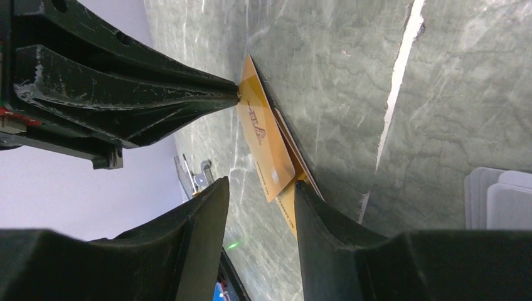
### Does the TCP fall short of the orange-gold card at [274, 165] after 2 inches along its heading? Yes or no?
No.

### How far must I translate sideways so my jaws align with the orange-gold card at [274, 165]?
Right 0.3 inches.

